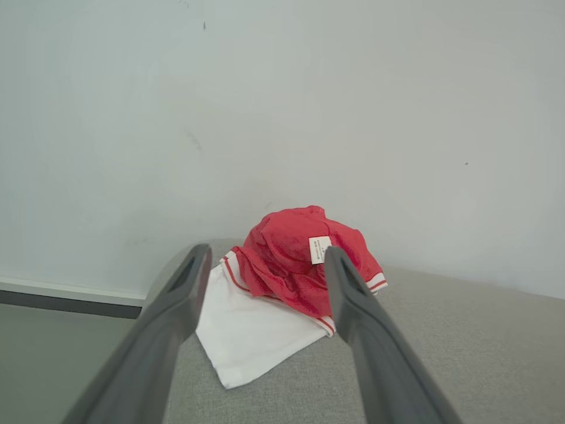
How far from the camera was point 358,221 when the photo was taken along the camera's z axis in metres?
0.621

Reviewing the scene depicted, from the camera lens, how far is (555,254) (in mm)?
808

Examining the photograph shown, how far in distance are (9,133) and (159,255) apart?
30.8cm

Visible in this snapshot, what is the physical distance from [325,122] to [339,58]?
0.321 feet

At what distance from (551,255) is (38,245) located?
1.260 m

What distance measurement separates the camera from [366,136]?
0.536m

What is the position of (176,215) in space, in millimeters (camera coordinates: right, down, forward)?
(-202, 7, 535)

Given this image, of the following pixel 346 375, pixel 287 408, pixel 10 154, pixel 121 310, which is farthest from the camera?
pixel 121 310

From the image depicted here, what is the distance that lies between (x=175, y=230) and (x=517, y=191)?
75.4cm

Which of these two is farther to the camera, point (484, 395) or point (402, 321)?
point (402, 321)

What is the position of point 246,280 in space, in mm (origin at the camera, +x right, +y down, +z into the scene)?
(-39, 74, 306)

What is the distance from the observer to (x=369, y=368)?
0.215ft

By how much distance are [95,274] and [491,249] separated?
3.089ft

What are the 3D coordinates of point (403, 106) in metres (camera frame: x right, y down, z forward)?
(0.210, -0.184, 0.522)

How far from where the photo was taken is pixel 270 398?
218 millimetres

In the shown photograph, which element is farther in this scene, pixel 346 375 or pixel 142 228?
pixel 142 228

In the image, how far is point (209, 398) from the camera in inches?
8.37

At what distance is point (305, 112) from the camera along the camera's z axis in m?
0.495

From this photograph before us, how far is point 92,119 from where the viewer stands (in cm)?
43.4

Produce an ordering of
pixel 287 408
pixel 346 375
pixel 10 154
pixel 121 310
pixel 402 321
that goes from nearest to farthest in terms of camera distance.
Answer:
pixel 287 408
pixel 346 375
pixel 402 321
pixel 10 154
pixel 121 310

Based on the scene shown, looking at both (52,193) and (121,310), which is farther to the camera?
(121,310)

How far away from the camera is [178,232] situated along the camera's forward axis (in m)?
0.553

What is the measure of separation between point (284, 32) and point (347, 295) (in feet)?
1.495
